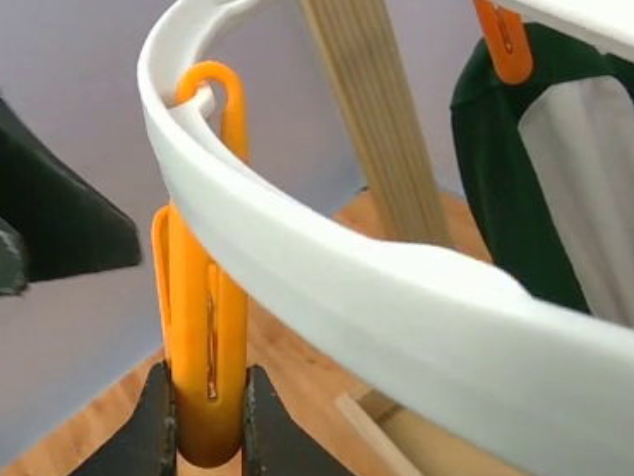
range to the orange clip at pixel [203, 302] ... 0.123 m
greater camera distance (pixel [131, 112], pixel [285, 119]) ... pixel [285, 119]
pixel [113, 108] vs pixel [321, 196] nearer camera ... pixel [113, 108]
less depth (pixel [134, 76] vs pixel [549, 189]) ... pixel [549, 189]
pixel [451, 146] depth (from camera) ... 0.800 m
